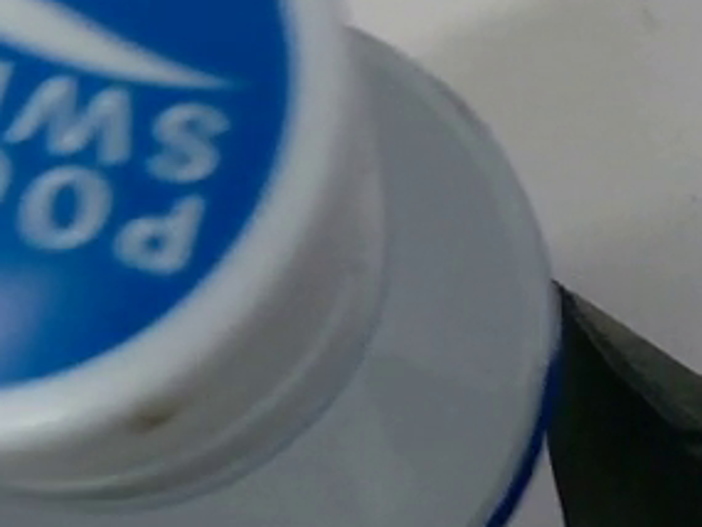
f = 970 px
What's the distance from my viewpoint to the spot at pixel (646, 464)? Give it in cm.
~9.9 centimeters
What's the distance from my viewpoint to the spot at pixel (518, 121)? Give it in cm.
~25.1 centimeters
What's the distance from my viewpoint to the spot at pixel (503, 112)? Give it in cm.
~25.2 centimeters
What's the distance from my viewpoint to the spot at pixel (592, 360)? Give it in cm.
~11.9 centimeters
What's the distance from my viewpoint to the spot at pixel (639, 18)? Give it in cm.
~25.7 centimeters
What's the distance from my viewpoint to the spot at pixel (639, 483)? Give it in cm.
~10.2 centimeters
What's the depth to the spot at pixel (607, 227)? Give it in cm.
~24.3 centimeters
